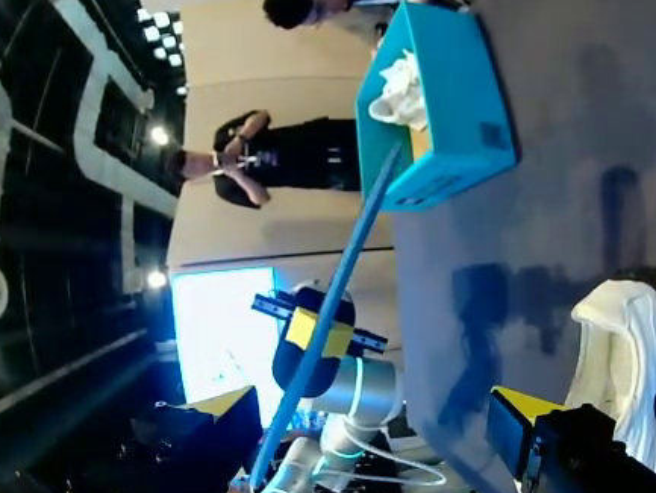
Q: Let me know the depth of pixel [194, 55]. I need it in metres. Answer in JSON.
A: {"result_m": 1.99}
Q: Pixel [258, 427] and pixel [282, 229]: which is further from the camera? Answer in JSON.
A: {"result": "pixel [282, 229]"}
Q: Depth of pixel [243, 399] from the viewer, in metres? Answer in JSON.
A: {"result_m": 0.10}
Q: Calculate the distance from pixel [218, 117] to pixel [282, 229]. I need it in metres. Answer in JSON.
A: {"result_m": 1.05}
Q: Is pixel [291, 241] less than 1 m from the camera? Answer in JSON.
A: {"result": false}
Q: Next: pixel [218, 117] or pixel [159, 314], which is closer to the camera? Answer in JSON.
A: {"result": "pixel [218, 117]"}
Q: dist pixel [291, 241] to pixel [159, 314], in metres? Answer in JSON.
A: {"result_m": 3.87}
